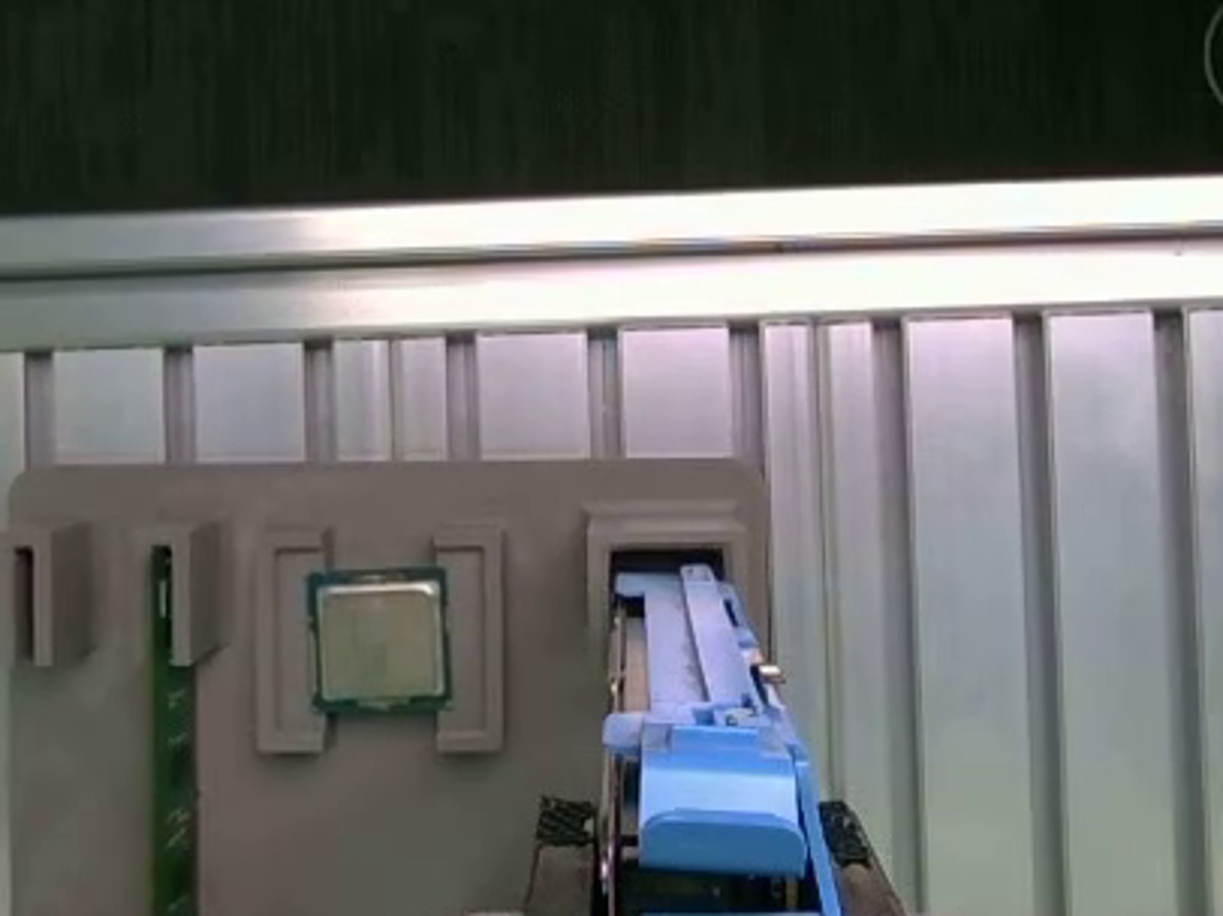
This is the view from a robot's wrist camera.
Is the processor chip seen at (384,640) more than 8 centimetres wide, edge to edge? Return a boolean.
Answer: False
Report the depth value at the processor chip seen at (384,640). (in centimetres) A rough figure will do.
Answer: About 31 centimetres from the camera.
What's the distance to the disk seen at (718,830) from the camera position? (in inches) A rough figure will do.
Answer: About 5 inches.
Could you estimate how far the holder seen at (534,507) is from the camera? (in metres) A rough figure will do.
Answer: Looks like 0.32 metres.
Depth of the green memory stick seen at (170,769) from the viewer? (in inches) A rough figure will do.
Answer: Approximately 12 inches.
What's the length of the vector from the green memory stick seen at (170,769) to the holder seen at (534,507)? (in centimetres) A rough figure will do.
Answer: The distance is about 12 centimetres.
